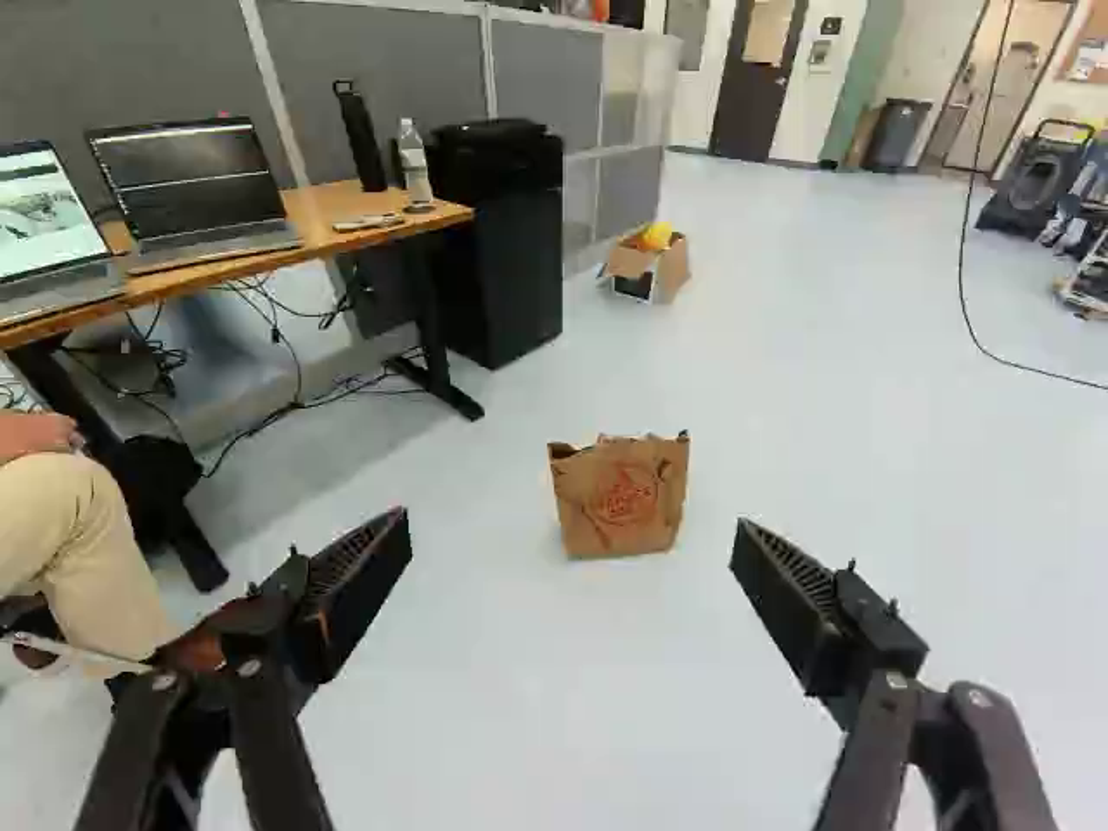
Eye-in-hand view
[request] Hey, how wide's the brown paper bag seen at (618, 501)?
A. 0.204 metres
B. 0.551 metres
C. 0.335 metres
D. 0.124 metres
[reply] C. 0.335 metres
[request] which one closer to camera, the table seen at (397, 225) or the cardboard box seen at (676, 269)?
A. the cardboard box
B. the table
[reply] B. the table
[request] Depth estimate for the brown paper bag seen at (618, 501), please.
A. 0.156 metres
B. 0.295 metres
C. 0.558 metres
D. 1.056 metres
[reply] D. 1.056 metres
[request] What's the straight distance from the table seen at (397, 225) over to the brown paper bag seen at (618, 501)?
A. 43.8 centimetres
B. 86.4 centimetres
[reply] B. 86.4 centimetres
